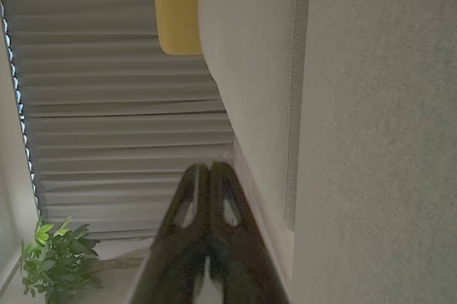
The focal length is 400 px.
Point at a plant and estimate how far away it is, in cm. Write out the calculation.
Location: (57, 261)
Edge pixels: (23, 293), (89, 239)
Size in pixels = sqrt((89 - 23)^2 + (293 - 239)^2) = 85 px
Physical size ≈ 70.1 cm
Distance from the camera = focal length * physical size / size in pixels = 400 * 70.1 / 85 = 329.9 cm
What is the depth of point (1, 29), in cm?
349.3
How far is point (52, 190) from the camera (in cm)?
408.5
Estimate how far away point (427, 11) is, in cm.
17.7
